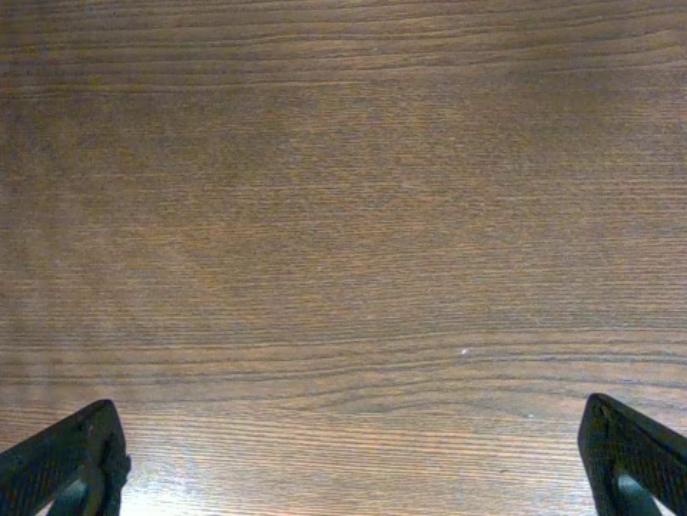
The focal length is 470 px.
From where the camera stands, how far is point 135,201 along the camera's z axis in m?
0.261

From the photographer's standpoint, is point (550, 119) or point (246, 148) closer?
point (550, 119)

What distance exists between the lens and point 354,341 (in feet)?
0.792

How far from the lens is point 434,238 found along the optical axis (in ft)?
0.773

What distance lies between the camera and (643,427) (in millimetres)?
78

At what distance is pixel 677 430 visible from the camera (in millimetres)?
217

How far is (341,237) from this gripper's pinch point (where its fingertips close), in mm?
154

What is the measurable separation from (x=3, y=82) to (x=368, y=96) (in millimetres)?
215

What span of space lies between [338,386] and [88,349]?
144 millimetres

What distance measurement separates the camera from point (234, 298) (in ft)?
0.825

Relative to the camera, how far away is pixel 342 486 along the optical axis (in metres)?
0.242

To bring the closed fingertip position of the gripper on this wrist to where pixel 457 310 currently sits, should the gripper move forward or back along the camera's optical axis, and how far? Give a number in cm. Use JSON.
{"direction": "forward", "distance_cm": 13.8}

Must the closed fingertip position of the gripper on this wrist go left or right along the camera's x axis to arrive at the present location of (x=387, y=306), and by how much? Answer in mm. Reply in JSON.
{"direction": "right", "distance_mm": 21}

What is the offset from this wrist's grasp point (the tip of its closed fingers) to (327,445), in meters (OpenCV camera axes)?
(-0.010, 0.064, 0.148)

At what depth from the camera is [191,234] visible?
256 mm

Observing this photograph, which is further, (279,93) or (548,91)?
(279,93)

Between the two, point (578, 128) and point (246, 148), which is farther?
point (246, 148)

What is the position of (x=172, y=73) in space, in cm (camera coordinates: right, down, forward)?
(-9.4, -10.2, 25.8)

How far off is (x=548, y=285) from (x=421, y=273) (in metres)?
0.063

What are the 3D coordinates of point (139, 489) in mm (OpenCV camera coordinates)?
(-113, 128, 259)

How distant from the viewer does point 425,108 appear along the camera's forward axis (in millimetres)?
237

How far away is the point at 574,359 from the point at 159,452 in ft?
0.737

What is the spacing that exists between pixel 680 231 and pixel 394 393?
0.160 m

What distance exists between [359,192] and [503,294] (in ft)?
0.292

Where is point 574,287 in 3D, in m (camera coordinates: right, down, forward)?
(0.114, 0.014, 0.225)
